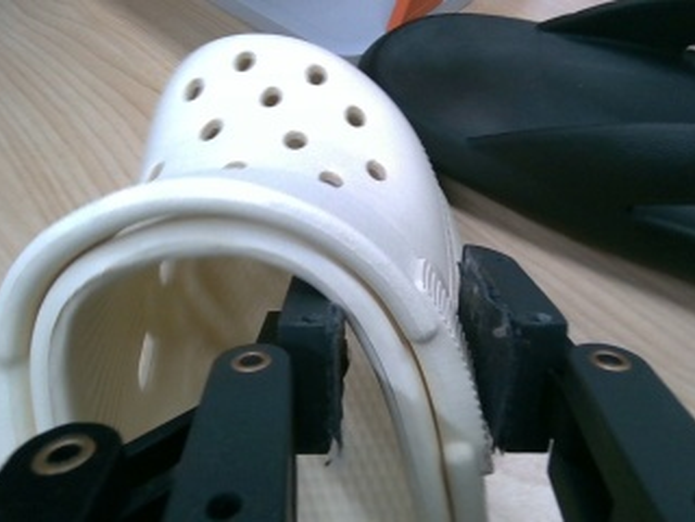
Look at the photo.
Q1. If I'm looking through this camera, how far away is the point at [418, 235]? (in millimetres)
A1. Maybe 94 millimetres.

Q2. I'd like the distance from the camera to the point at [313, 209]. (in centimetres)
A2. Maybe 8 centimetres.

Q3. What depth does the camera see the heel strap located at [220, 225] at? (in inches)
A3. The heel strap located at [220, 225] sits about 3 inches away.

